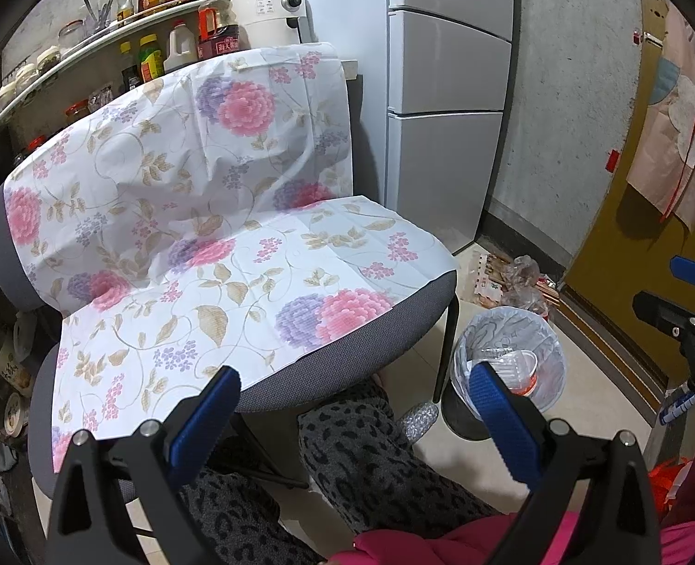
[request] For this image, determine the depth of the floral sheet at (207, 237).
[reply] Around 20.6 inches.
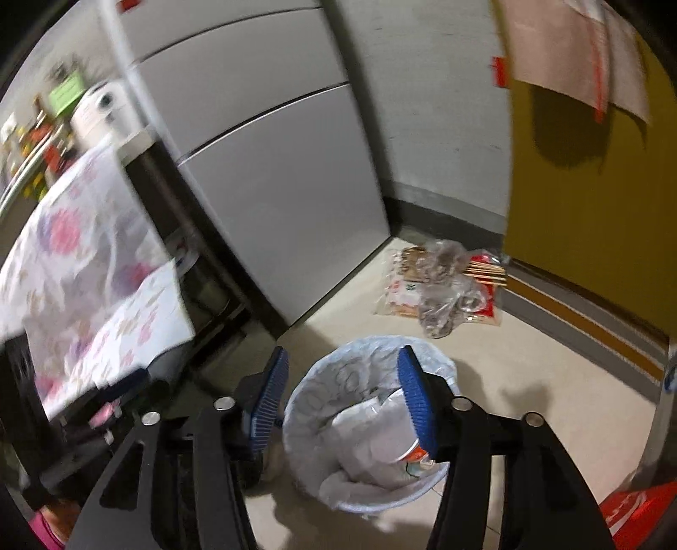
[request] For this image, determine the depth of point (376, 165).
[reply] Around 34.8 inches.
